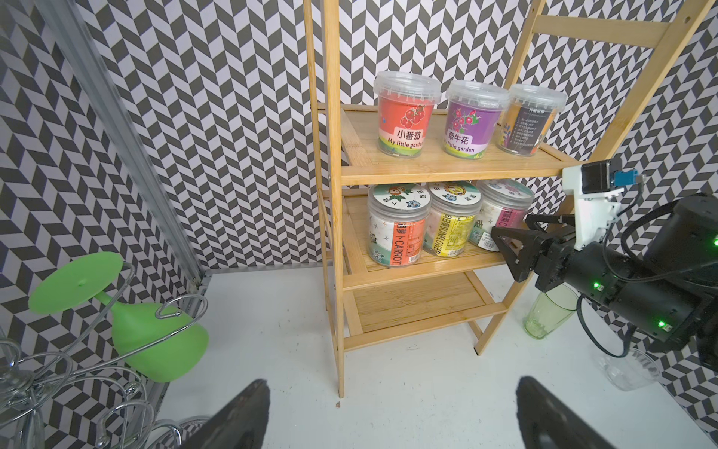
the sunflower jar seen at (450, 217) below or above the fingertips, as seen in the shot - above
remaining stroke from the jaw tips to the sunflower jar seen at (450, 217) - 249mm
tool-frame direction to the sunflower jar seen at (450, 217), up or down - down
